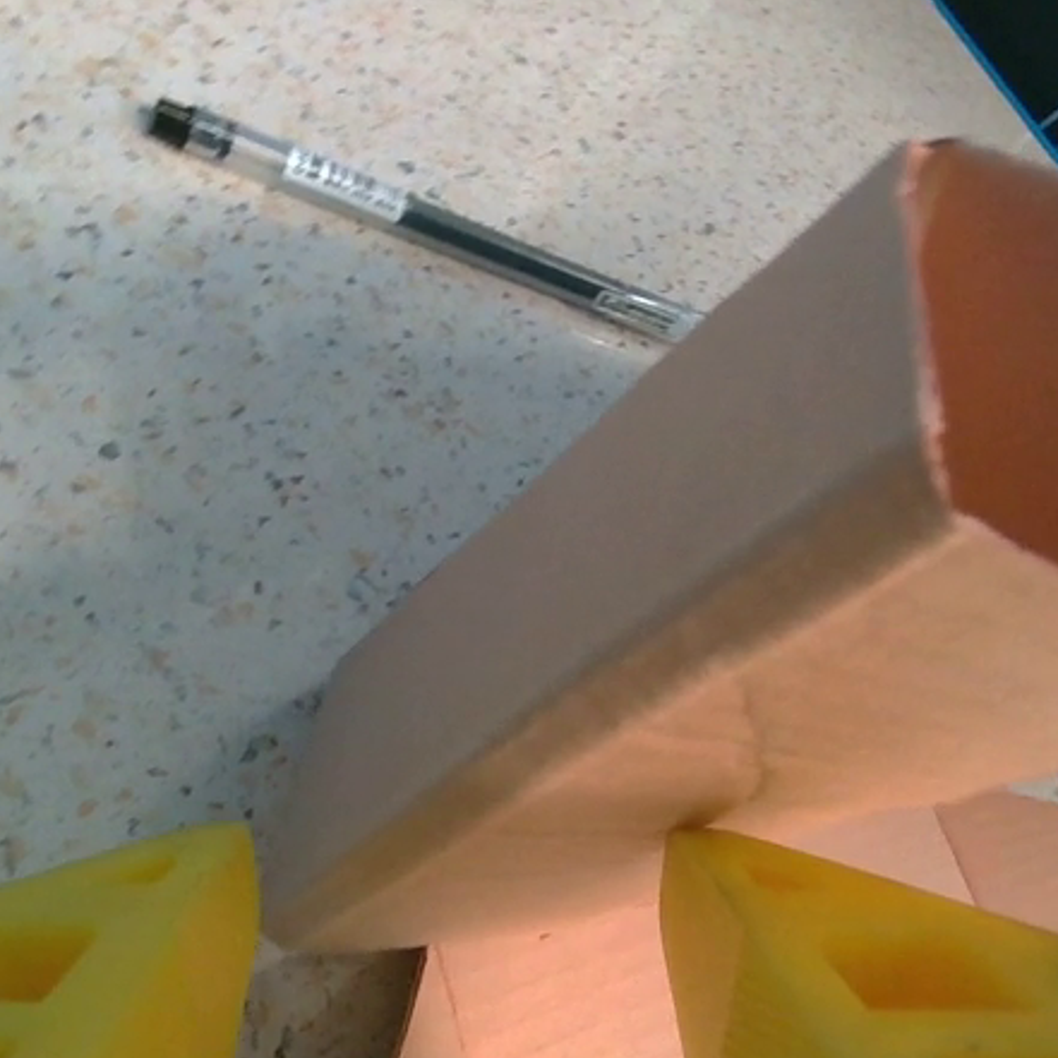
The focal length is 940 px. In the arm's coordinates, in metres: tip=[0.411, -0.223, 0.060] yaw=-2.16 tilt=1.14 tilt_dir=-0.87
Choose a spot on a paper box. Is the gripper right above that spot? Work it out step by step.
Paper box: at (687, 608)
Spot straight below the gripper: (458, 874)
Error right in the image ≈ -0.008 m (measured in the arm's xy plane; from this camera angle, the point appears right of the landing spot)
Error up in the image ≈ 0.007 m
Image right, in the arm's axes = (cos(yaw), sin(yaw)) = (cos(-2.16), sin(-2.16)) = (-0.556, -0.831)
Image up, in the arm's axes = (-sin(yaw), cos(yaw)) = (0.831, -0.556)
Move = error right × image right + error up × image up = -0.008 × (-0.556, -0.831) + 0.007 × (0.831, -0.556) = (0.010, 0.003) m
Goal = tip + move = (0.411, -0.223) + (0.010, 0.003) = (0.421, -0.220) m
Length of the move = √(0.010² + 0.003²) = 0.010 m
Lined up (within 0.02 m)? 0.010 < 0.02, so yes
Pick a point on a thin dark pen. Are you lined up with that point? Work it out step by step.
Thin dark pen: at (411, 209)
Spot straight below the gripper: (458, 874)
Error right in the image ≈ 0.008 m (measured in the arm's xy plane; from this camera angle, the point appears left of the landing spot)
Error up in the image ≈ 0.145 m
Image right, in the arm's axes = (cos(yaw), sin(yaw)) = (cos(-2.16), sin(-2.16)) = (-0.556, -0.831)
Image up, in the arm's axes = (-sin(yaw), cos(yaw)) = (0.831, -0.556)
Move = error right × image right + error up × image up = 0.008 × (-0.556, -0.831) + 0.145 × (0.831, -0.556) = (0.116, -0.087) m
Goal = tip + move = (0.411, -0.223) + (0.116, -0.087) = (0.527, -0.310) m
Length of the move = √(0.116² + (-0.087)²) = 0.145 m
Lined up (within 0.02 m)? 0.145 ≥ 0.02, so no
